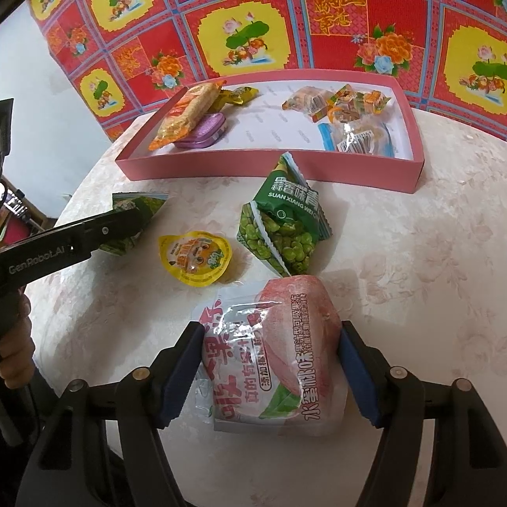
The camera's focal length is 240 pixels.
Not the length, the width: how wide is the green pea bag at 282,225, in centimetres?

It measures about 4.2 cm.

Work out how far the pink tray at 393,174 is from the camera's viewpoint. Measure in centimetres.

Estimated at 14.2 cm.

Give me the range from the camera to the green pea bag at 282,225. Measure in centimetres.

Roughly 12.0 cm.

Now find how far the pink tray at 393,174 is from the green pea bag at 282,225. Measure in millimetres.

It comes to 91 mm.

